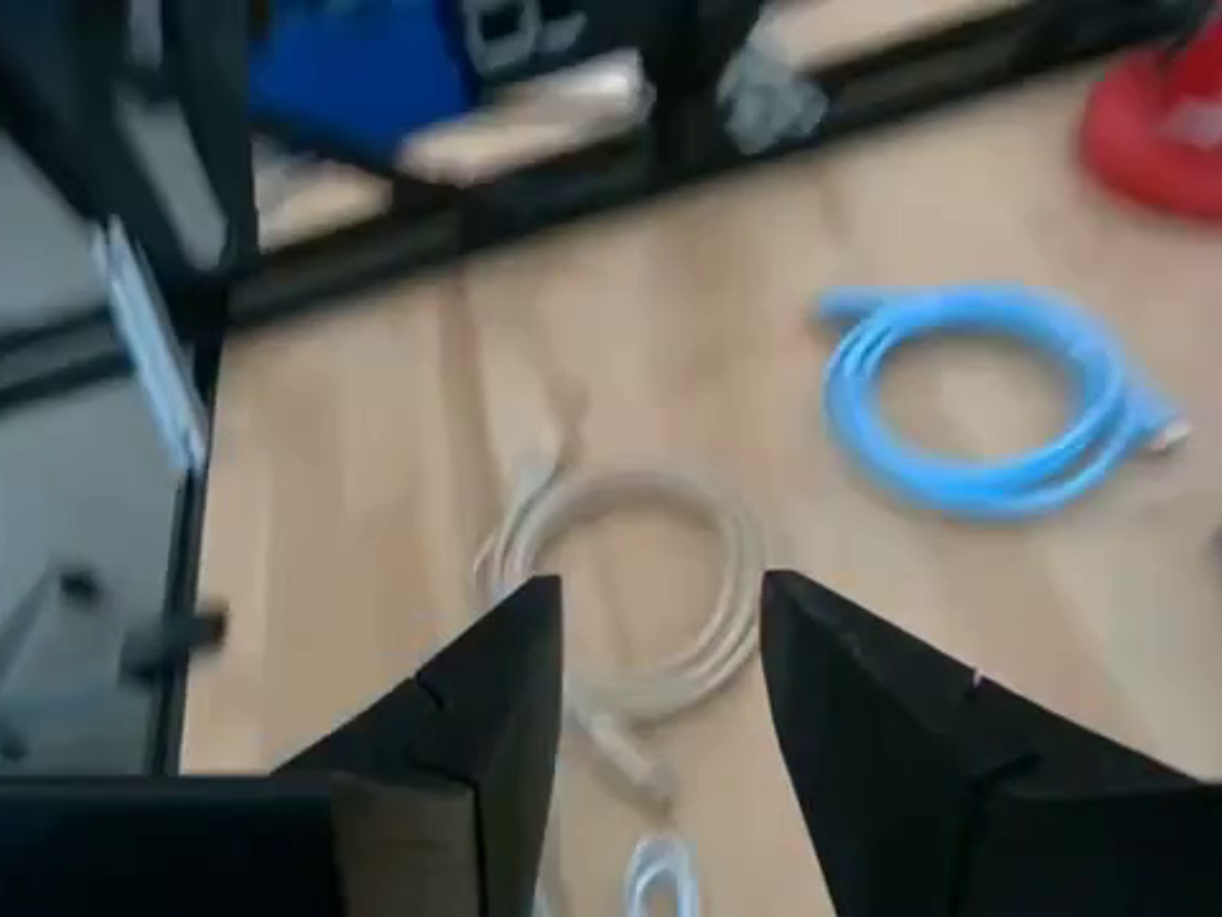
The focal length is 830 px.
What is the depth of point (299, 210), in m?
0.630
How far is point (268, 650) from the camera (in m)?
0.432
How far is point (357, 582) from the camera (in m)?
0.443
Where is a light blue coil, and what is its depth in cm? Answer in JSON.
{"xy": [1024, 485], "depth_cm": 36.9}
